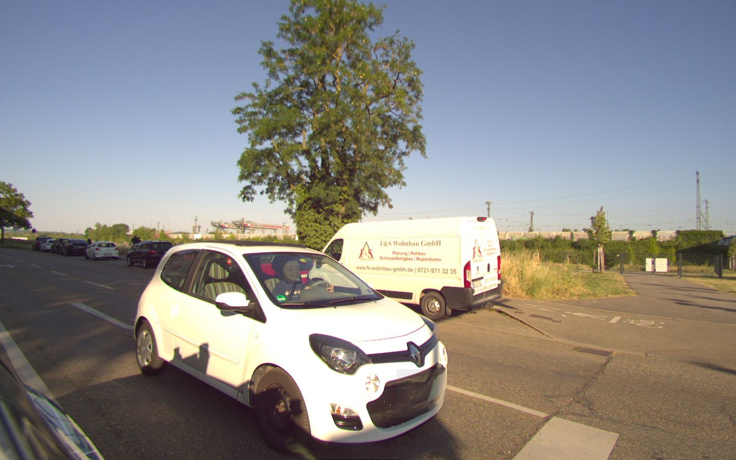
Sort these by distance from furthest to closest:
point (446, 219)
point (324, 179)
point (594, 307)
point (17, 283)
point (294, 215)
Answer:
point (294, 215) → point (324, 179) → point (17, 283) → point (594, 307) → point (446, 219)

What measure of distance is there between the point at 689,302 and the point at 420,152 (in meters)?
13.6

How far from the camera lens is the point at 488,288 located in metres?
9.45

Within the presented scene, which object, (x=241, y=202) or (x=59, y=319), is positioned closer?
(x=59, y=319)

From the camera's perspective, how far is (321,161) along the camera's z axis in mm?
22241

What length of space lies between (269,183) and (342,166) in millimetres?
5877

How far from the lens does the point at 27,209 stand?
71.8 metres

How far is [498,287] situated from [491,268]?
0.81m

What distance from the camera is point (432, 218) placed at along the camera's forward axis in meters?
9.50

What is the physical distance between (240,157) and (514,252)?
1363cm

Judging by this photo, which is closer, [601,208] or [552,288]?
[552,288]

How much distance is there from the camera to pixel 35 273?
1687 centimetres

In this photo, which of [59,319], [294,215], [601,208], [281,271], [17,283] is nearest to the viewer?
[281,271]

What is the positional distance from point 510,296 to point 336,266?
9.96m

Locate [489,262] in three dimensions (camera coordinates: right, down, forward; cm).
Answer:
(315, 81, 948)

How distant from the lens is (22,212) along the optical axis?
72.5 meters

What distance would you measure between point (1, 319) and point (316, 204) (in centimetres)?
1589

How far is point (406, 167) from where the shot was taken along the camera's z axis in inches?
987

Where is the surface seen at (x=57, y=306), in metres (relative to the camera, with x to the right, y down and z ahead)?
(-6.64, 1.65, 8.32)

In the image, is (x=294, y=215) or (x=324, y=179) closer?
(x=324, y=179)

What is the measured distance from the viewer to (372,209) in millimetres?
23406

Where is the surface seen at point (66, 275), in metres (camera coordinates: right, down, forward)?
(-13.14, 2.00, 16.98)

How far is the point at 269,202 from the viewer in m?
22.9
